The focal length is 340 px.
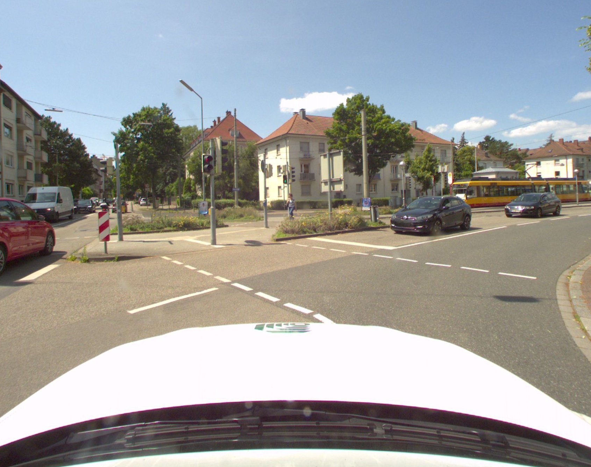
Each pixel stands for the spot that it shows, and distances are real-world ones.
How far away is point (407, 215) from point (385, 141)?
22.8 metres

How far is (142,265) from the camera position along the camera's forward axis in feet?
24.5

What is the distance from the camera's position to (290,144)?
44348 mm

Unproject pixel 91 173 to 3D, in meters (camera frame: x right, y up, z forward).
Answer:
(-34.97, 10.15, 55.45)

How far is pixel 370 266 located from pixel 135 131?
133 ft

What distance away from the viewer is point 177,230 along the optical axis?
1469 cm

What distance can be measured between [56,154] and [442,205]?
181ft

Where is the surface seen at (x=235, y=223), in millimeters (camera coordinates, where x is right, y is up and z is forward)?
(-3437, 581, 19097)

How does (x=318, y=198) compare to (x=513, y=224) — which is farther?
(x=318, y=198)

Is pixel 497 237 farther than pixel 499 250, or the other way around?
pixel 497 237

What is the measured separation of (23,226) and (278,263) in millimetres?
5900

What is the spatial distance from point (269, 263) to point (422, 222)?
746 cm

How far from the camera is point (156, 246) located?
10206mm

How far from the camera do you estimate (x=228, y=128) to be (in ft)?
193

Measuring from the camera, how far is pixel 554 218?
20.1 m

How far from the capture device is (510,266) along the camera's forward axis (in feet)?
24.3

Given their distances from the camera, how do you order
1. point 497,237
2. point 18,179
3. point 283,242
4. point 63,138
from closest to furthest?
1. point 283,242
2. point 497,237
3. point 18,179
4. point 63,138

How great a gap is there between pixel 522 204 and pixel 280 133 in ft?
106

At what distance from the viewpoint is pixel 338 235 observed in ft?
42.5

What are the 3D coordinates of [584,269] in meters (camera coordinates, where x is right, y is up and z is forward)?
(5.32, -0.63, 6.69)

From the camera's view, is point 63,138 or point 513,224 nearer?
point 513,224

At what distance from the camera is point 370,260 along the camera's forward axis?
7.99m

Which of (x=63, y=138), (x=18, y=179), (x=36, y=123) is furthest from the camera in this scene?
(x=63, y=138)
